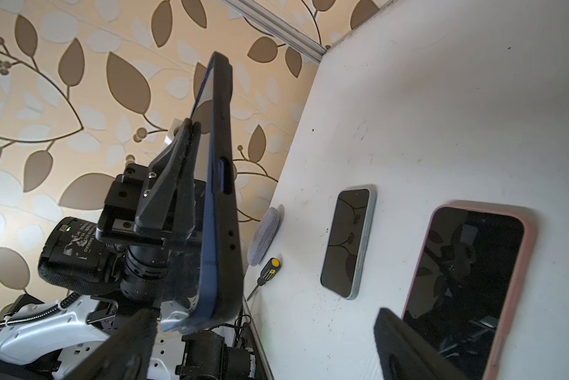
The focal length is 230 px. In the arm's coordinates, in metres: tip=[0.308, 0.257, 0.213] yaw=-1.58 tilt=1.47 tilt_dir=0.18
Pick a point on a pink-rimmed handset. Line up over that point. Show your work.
Pink-rimmed handset: at (462, 293)
Where the gripper would land: (260, 322)
Gap right in the picture ~ 0.002 m
Gap up in the picture ~ 0.059 m
Picture right, in the arm's axes = (cos(yaw), sin(yaw)) = (cos(-1.58), sin(-1.58)) = (-0.009, -1.000)
Picture up, in the arm's axes = (-sin(yaw), cos(yaw)) = (1.000, -0.009)
Move = gap right * picture right + gap up * picture up = 0.002 * (-0.009, -1.000) + 0.059 * (1.000, -0.009) = (0.059, -0.003) m
New position = tip + move = (0.308, 0.257) + (0.059, -0.003) = (0.367, 0.254) m
Length of the move = sqrt(0.059**2 + (-0.003)**2) = 0.059 m
Lined up already (within 0.02 m)? 0.059 >= 0.02, so no
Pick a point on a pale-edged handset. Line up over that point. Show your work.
Pale-edged handset: at (347, 242)
Where the gripper would land: (260, 322)
Gap right in the picture ~ -0.092 m, ignoring height (the point only appears right of the landing spot because of the viewpoint)
Gap up in the picture ~ 0.176 m
Picture right, in the arm's axes = (cos(yaw), sin(yaw)) = (cos(-1.58), sin(-1.58)) = (-0.009, -1.000)
Picture up, in the arm's axes = (-sin(yaw), cos(yaw)) = (1.000, -0.009)
Move = gap right * picture right + gap up * picture up = -0.092 * (-0.009, -1.000) + 0.176 * (1.000, -0.009) = (0.177, 0.090) m
New position = tip + move = (0.308, 0.257) + (0.177, 0.090) = (0.485, 0.347) m
Length of the move = sqrt(0.177**2 + 0.090**2) = 0.199 m
Lined up already (within 0.02 m)? 0.199 >= 0.02, so no
